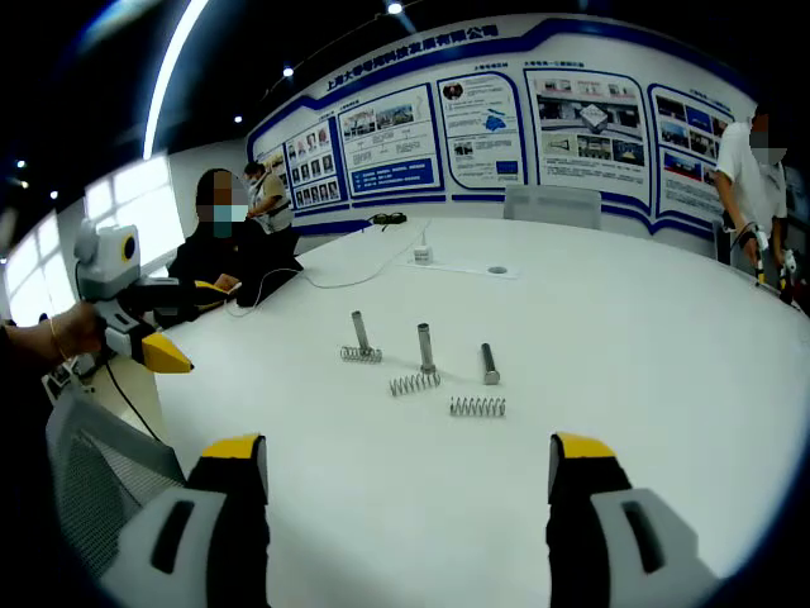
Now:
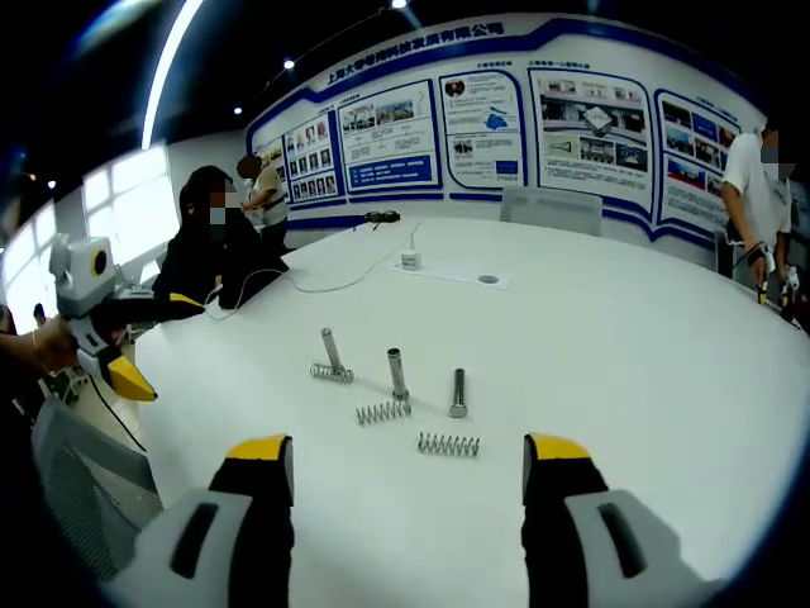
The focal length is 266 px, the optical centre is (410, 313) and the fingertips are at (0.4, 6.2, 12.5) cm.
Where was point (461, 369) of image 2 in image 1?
[486, 344]
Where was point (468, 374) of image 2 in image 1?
[490, 350]
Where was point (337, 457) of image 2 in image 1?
[372, 426]
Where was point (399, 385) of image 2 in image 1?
[427, 360]
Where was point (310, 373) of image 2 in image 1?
[339, 355]
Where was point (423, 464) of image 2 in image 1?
[455, 427]
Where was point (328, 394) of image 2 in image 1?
[358, 372]
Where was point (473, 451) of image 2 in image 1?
[502, 411]
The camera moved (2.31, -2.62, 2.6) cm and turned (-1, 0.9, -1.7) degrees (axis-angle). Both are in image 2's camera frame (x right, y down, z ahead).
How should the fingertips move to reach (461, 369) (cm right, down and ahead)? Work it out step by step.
Match in image 1: (486, 344)
Lens distortion: small
With the camera's turn undone = (486, 344) rotated by (1, -0.9, 1.7) degrees = (480, 341)
Parallax in y = 341 - 369 = -28 px
Pixels from centre = 341 - 313 = 28 px
Depth = (focal length × move down - pixels from centre × move ahead) / parallax = (266 × (-2.62) - 28 × 2.6) / (-28) = (-696.92 - 72.8) / (-28) = -769.72 / (-28) = 27.5 cm
Right of the camera ≈ 5.4 cm
Down from the camera ≈ 6.0 cm
Offset = (right, down, depth) - fingertips = (5.4, 6.0, 27.5) - (0.4, 6.2, 12.5) = (5.0, -0.2, 15.0) cm
Between the fingers? no
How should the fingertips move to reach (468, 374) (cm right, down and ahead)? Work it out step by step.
Match in image 1: (490, 350)
Lens distortion: small
With the camera's turn undone = (490, 350) rotated by (1, -0.9, 1.7) degrees = (484, 347)
Parallax in y = 347 - 374 = -27 px
Pixels from centre = 347 - 313 = 34 px
Depth = (focal length × move down - pixels from centre × move ahead) / parallax = (266 × (-2.62) - 34 × 2.6) / (-27) = (-696.92 - 88.4) / (-27) = -785.32 / (-27) = 29.1 cm
Right of the camera ≈ 6.6 cm
Down from the camera ≈ 7.0 cm
Offset = (right, down, depth) - fingertips = (6.6, 7.0, 29.1) - (0.4, 6.2, 12.5) = (6.2, 0.8, 16.6) cm
Between the fingers? no
